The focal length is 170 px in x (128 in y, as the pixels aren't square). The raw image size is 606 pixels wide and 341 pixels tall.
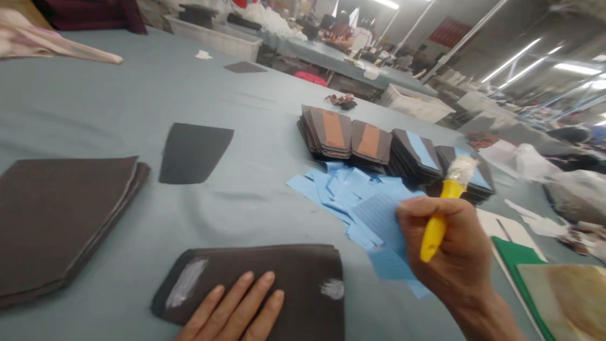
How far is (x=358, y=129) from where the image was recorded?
1.624 feet

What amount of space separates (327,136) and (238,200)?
0.281 m

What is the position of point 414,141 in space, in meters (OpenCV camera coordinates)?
(0.343, -0.117, 0.517)

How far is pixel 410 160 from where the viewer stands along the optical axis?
1.478ft

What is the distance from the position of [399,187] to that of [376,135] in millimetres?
213

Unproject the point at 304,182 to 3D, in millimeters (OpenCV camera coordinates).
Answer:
(2, 34, 380)

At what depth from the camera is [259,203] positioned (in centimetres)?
31.7

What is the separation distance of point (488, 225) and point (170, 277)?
717mm

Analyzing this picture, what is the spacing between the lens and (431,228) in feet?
0.499

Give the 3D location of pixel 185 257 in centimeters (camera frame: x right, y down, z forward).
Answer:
(-15.1, 14.8, 22.4)

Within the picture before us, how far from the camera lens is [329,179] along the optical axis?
407 millimetres

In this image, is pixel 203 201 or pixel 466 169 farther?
pixel 203 201

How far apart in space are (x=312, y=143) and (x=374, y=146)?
164 millimetres

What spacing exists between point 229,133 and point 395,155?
0.475 meters

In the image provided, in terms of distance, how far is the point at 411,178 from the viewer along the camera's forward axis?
447 mm

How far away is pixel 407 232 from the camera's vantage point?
17.0 centimetres

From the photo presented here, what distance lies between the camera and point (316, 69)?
116.19 inches

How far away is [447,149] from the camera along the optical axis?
536mm

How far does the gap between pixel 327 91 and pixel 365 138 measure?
58.4cm
